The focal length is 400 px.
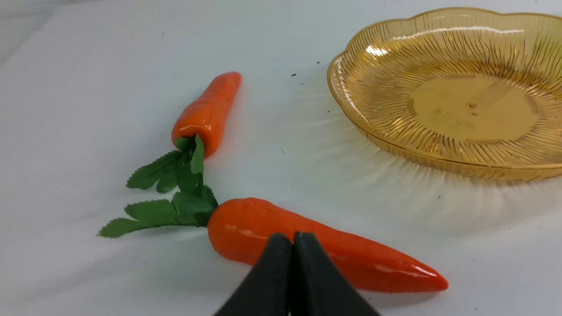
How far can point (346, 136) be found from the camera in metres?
0.349

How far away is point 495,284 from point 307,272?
19.5 centimetres

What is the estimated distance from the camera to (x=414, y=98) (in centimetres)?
37.2

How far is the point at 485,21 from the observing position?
0.393 metres

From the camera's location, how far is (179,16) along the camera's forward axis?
0.576 meters

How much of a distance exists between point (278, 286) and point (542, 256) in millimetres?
233

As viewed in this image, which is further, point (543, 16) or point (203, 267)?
point (543, 16)

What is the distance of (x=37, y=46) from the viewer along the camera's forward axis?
535mm

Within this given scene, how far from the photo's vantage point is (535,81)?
370mm

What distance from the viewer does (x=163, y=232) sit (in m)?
0.286

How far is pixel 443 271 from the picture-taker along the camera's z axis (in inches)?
9.67

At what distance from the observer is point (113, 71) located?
1.534 feet

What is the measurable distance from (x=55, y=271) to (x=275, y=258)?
0.235 meters

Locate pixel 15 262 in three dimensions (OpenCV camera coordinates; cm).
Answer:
(-18.6, 6.9, 27.6)

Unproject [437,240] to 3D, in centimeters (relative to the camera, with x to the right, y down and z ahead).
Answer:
(10.2, 5.1, 26.2)

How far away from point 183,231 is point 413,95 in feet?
0.794

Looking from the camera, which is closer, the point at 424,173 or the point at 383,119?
the point at 424,173

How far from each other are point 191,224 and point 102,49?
1.128 feet

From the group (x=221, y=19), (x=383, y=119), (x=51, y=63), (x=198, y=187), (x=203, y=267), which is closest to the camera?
(x=203, y=267)

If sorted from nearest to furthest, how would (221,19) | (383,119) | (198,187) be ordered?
(198,187)
(383,119)
(221,19)

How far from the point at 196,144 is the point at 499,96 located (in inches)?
10.88

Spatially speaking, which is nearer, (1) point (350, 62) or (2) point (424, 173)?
(2) point (424, 173)

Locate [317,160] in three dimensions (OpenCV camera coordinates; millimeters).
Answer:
(28, -2, 329)
